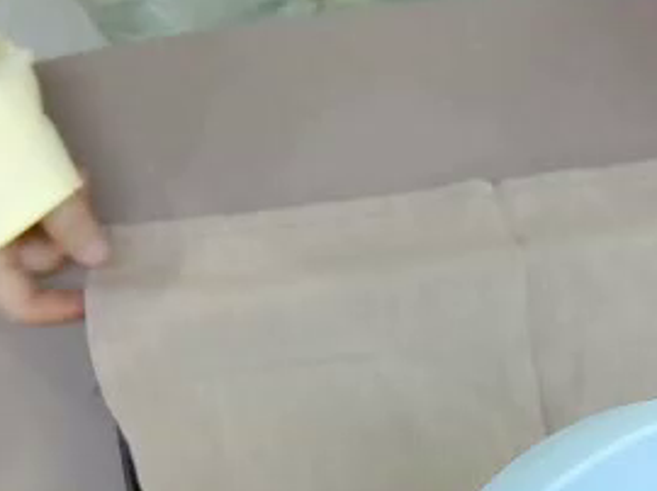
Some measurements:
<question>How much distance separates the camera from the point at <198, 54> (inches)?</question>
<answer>Around 17.6 in.</answer>
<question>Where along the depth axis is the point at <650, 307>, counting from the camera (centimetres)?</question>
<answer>Roughly 41.9 cm from the viewpoint.</answer>
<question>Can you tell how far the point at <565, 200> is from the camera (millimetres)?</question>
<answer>The depth is 444 mm.</answer>
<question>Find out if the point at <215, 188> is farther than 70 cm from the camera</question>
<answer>No</answer>
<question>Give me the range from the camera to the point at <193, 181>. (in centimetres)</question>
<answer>Close to 43.3 cm.</answer>
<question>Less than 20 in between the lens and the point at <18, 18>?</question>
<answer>No</answer>
